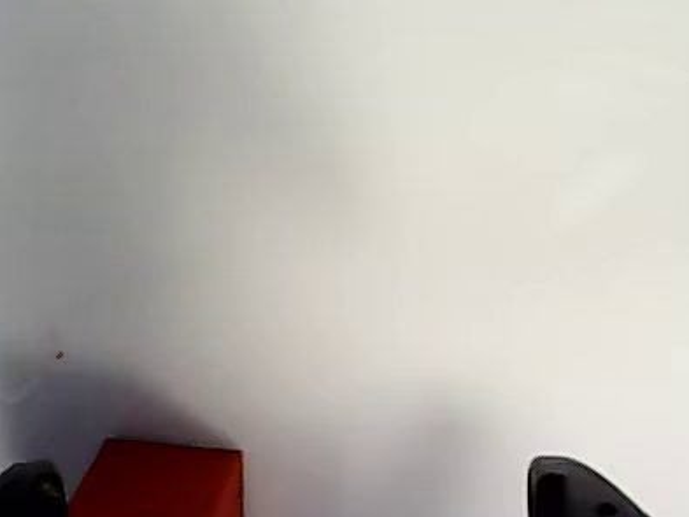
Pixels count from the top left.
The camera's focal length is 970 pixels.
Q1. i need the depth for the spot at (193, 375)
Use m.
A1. Approx. 0.144 m.

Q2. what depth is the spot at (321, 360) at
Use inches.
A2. Approx. 5.6 in.

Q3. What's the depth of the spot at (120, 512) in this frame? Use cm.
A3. Approx. 12.3 cm.

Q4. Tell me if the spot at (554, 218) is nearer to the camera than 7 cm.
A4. No.

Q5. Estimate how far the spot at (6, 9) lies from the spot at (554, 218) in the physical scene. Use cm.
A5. Approx. 8.5 cm.

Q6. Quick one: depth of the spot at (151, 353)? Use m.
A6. Approx. 0.144 m.

